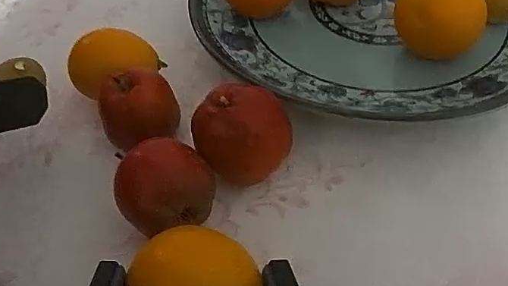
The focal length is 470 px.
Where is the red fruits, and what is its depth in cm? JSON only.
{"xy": [166, 185], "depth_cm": 13.8}
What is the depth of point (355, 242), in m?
0.138
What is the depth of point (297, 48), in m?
0.188
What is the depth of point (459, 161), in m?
0.142
